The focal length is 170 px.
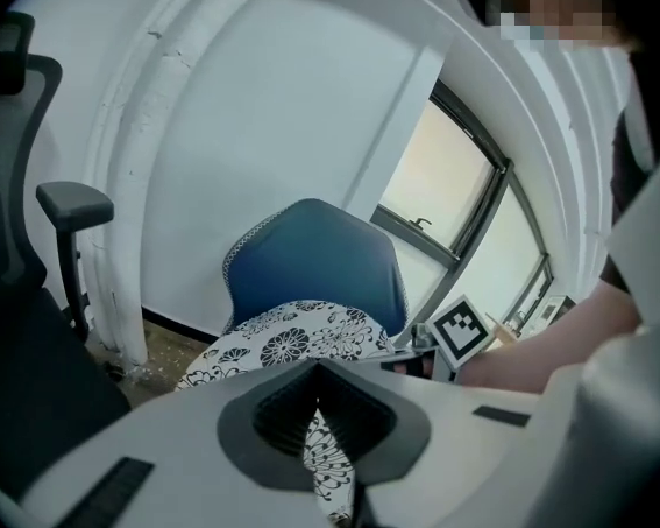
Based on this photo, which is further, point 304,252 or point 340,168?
point 340,168

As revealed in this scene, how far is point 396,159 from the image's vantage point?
1.690 ft

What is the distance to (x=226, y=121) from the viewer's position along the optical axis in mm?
397

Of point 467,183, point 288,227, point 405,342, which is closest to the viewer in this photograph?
point 288,227

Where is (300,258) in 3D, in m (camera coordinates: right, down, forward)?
(-0.063, -0.013, 0.376)

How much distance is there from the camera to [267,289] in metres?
0.375

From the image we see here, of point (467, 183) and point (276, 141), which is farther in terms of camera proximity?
point (467, 183)

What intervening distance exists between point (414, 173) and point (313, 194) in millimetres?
667

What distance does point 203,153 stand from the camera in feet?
1.368

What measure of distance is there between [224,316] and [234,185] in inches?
20.68

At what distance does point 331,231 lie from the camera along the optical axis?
396mm

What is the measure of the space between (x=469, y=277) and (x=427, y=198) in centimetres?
73.8

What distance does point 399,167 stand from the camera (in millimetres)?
841

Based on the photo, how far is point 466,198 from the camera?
96.8 centimetres

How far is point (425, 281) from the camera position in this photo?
1.130 meters

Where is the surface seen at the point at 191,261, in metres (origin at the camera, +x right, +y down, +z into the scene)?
(-0.510, -0.012, 0.539)

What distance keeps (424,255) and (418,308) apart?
0.424m

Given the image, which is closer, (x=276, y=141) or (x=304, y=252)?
(x=304, y=252)

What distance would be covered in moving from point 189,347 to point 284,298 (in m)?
0.663

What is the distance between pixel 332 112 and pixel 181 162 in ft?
1.648

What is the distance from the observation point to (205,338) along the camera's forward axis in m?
0.673

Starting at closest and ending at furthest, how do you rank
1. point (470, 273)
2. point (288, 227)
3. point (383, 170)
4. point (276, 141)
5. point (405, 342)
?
point (288, 227) → point (276, 141) → point (383, 170) → point (470, 273) → point (405, 342)

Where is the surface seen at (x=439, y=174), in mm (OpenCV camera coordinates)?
(633, -514, 879)
